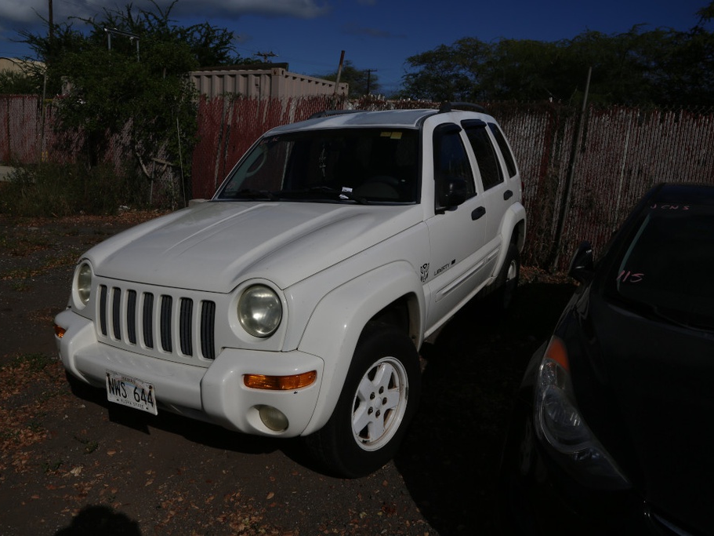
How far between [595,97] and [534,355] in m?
26.7

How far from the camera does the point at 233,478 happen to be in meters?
3.22

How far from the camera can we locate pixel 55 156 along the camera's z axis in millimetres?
14478

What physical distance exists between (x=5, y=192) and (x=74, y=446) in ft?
30.4

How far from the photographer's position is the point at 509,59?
1314 inches

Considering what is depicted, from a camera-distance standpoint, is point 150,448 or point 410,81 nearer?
point 150,448

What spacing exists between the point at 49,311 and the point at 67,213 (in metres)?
5.92

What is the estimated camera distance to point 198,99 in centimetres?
1161

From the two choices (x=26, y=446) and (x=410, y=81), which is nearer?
(x=26, y=446)

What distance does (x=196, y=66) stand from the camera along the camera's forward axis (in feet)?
40.5

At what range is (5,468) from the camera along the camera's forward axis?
3.26 m

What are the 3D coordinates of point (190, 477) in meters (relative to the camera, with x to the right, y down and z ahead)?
(-0.92, 1.15, 3.22)

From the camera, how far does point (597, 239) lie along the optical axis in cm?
761

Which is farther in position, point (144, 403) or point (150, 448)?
point (150, 448)

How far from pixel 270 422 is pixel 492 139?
364 cm

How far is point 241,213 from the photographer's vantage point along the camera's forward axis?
377 cm

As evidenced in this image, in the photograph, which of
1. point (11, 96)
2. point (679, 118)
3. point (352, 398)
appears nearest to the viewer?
point (352, 398)

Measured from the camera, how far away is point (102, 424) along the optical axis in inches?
147

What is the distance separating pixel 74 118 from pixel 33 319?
8338mm

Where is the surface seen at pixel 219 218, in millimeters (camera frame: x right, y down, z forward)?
(-871, -312, 3690)

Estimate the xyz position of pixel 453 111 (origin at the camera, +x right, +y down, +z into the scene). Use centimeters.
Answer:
(80, -131, 493)

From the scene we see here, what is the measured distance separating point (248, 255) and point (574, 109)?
5.80 metres

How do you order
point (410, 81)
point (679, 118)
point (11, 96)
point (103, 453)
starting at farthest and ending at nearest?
point (410, 81) > point (11, 96) > point (679, 118) > point (103, 453)
